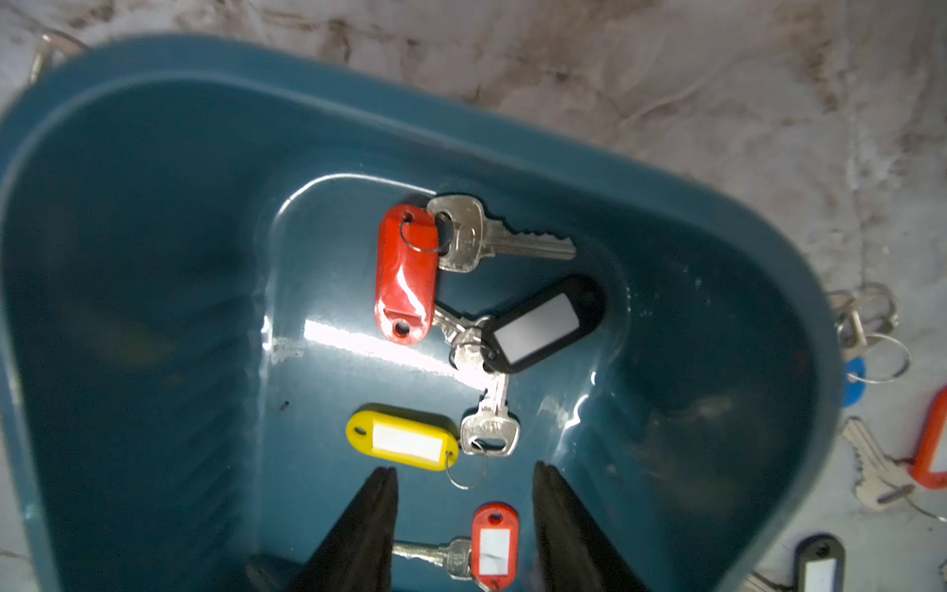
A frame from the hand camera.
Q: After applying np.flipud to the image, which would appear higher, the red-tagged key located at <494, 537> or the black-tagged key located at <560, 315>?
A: the red-tagged key
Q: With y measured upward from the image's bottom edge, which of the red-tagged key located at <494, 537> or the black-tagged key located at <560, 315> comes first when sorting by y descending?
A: the black-tagged key
